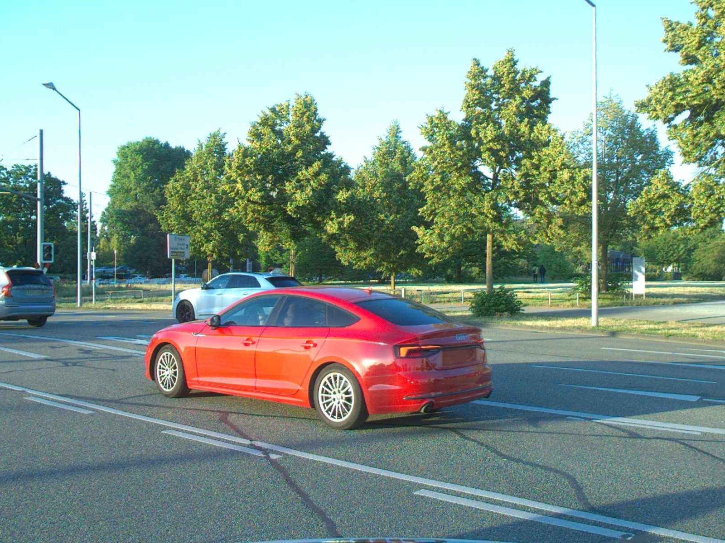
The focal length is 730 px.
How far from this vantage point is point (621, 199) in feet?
98.8

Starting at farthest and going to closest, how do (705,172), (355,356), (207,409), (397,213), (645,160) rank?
(397,213) > (645,160) > (705,172) > (207,409) > (355,356)

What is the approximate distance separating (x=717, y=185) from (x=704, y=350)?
6099 millimetres

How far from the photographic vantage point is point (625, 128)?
32.1 m

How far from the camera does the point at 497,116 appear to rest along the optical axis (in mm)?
26376

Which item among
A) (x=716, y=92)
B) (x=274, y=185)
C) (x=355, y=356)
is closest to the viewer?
(x=355, y=356)

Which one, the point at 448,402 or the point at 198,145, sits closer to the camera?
the point at 448,402

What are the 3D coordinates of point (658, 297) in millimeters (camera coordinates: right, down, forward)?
(13458, 1136, 33540)

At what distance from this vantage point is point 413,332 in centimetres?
706

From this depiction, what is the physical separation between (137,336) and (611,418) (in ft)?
44.0

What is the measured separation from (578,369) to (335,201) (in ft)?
68.1

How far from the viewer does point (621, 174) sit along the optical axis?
3408 centimetres

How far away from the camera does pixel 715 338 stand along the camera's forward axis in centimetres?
1859

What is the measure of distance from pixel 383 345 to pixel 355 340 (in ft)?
1.07

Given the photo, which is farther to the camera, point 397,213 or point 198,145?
point 198,145

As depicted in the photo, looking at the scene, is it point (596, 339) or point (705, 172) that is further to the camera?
point (705, 172)

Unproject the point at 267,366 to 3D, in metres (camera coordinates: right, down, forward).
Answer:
(-1.05, 1.00, 8.02)

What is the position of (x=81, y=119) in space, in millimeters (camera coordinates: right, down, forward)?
(-14192, -7315, 36634)

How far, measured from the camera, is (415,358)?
6867 millimetres

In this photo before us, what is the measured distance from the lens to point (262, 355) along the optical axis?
8.03 m

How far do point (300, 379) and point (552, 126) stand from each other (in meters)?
19.9

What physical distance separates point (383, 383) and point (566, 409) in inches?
115

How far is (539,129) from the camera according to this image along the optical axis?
1008 inches
